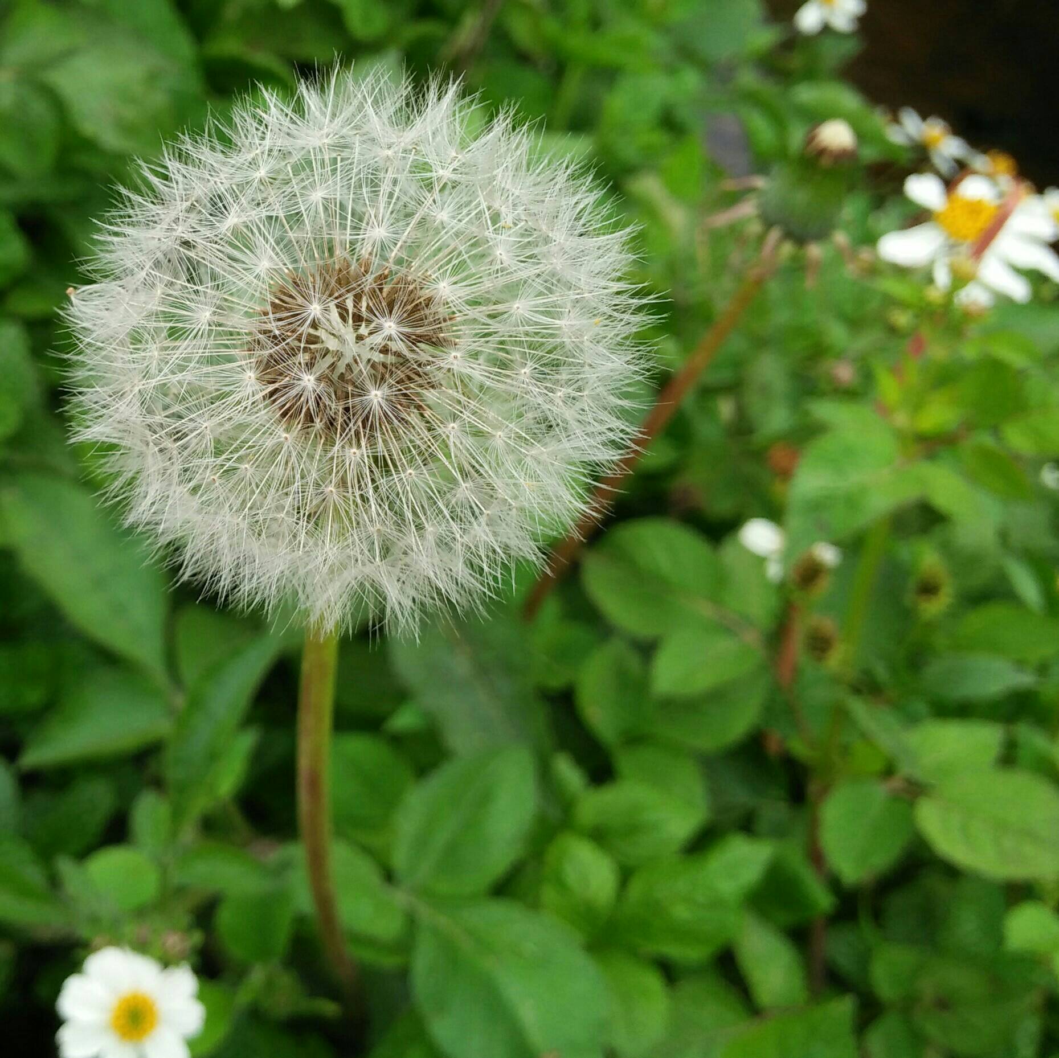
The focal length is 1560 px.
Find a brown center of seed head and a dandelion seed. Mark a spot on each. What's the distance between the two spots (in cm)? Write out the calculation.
Brown center of seed head: at (348, 349), depth ≈ 12.5 cm
Dandelion seed: at (357, 353), depth ≈ 12.5 cm
Offset across the image ≈ 0.1 cm
Depth offset = 12.5 − 12.5 = 0.0 cm
Total distance = √(offset across the image² + depth offset²) = √(0.1² + 0.0²) = 0.1 cm
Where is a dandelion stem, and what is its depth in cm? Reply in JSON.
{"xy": [655, 423], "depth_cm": 17.5}
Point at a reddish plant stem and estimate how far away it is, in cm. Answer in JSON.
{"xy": [320, 800], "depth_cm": 13.5}
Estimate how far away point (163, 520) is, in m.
0.123
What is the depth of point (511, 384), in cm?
12.9
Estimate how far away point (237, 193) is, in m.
0.131
